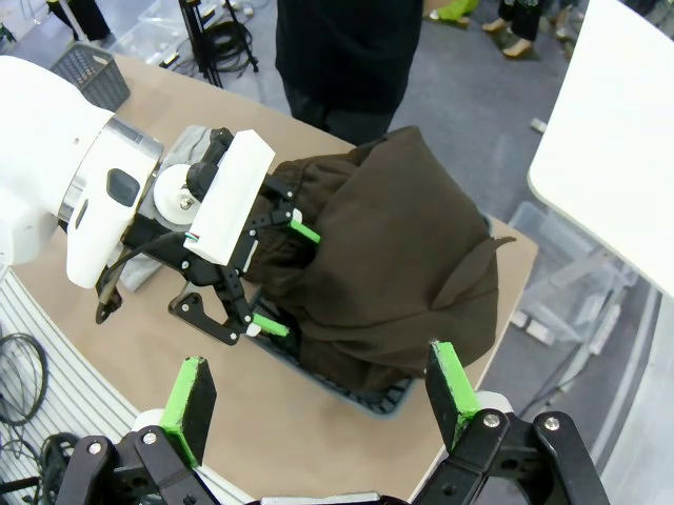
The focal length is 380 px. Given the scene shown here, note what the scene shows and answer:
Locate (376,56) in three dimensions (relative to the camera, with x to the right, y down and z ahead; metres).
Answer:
(0.078, -0.397, 0.663)

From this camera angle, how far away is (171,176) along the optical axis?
0.219 metres

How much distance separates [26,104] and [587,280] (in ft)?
6.145

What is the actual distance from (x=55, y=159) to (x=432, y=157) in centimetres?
37.1

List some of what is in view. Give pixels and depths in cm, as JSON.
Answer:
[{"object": "basket", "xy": [353, 387], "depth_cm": 44.0}]

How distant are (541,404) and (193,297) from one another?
1518 mm

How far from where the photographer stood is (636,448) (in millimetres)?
1046

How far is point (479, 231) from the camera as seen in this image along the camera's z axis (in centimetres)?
40.8

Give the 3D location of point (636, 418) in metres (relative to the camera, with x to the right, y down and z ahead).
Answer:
(1.275, 0.662, 1.162)

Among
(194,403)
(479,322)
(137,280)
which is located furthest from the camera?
(137,280)

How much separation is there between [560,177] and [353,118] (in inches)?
18.55

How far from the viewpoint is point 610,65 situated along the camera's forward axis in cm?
78.3

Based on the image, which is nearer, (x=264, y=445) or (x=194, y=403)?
(x=194, y=403)

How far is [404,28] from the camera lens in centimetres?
62.4

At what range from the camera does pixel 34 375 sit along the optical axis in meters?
0.691

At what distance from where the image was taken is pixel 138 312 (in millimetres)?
594

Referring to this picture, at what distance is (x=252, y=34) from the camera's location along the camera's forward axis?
2.026 m

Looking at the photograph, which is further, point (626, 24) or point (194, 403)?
point (626, 24)
